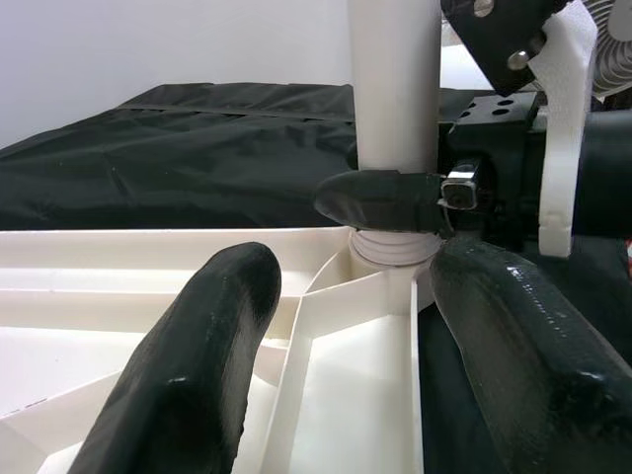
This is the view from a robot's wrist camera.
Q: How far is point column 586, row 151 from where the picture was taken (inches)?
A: 4.8 in
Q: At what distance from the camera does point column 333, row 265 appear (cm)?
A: 20.5 cm
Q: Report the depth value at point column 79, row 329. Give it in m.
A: 0.225 m
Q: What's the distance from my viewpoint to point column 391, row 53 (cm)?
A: 14.1 cm
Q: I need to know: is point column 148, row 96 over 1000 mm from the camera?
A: No
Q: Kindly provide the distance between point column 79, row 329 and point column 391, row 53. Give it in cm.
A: 21.5 cm
